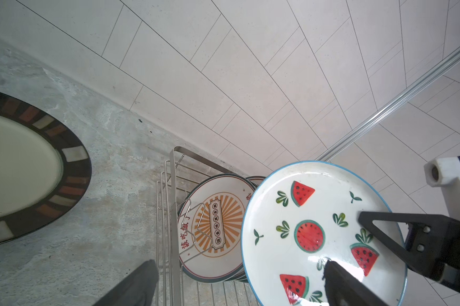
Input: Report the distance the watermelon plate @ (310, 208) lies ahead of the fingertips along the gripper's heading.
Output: 148mm.
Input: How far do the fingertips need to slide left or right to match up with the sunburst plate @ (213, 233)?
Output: Left by 48mm.
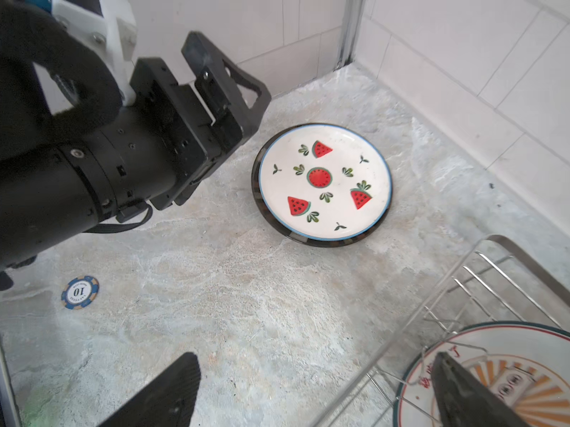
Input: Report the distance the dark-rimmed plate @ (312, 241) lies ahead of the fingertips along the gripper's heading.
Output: 226mm.
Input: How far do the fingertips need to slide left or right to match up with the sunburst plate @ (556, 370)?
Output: Right by 213mm.
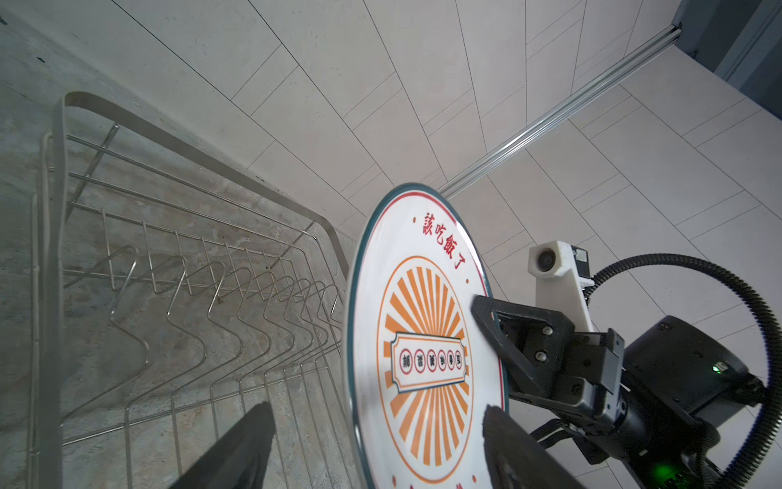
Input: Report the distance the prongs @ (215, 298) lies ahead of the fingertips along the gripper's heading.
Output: 193mm.
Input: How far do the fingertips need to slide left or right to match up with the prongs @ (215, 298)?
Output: Left by 185mm.
